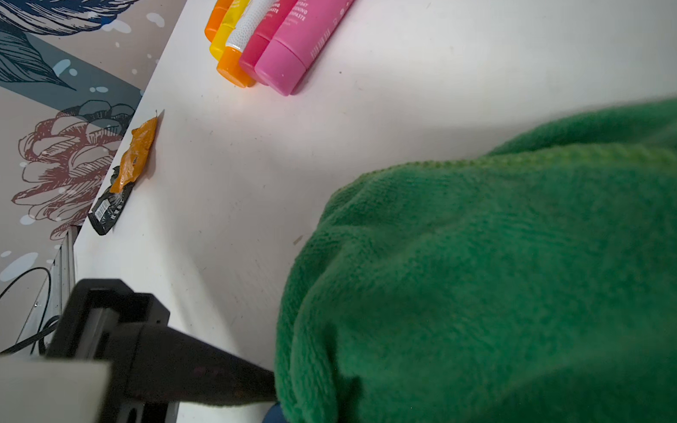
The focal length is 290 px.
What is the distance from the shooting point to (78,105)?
0.433 m

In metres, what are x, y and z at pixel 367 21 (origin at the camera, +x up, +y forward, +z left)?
(0.109, 0.173, -0.017)

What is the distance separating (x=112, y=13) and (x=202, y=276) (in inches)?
18.43

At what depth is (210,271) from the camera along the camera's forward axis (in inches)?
8.16

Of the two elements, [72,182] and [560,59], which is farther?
[72,182]

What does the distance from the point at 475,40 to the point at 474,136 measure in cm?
4.3

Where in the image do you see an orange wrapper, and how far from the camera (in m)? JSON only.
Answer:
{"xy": [130, 159], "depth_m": 0.328}

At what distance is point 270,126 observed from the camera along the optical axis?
205mm

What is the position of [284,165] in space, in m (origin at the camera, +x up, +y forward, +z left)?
(0.029, 0.186, 0.036)

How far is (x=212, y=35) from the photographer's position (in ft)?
0.825

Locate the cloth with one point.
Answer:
[524, 294]

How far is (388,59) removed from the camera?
0.155 meters

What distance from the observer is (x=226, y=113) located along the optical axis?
249 millimetres

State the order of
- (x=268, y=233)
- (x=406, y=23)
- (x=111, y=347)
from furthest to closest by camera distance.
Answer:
1. (x=268, y=233)
2. (x=406, y=23)
3. (x=111, y=347)

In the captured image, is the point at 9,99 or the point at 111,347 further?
the point at 9,99

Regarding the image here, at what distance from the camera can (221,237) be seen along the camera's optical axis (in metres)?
0.208

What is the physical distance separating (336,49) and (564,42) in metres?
0.118

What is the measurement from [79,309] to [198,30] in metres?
0.366

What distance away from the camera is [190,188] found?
256 millimetres
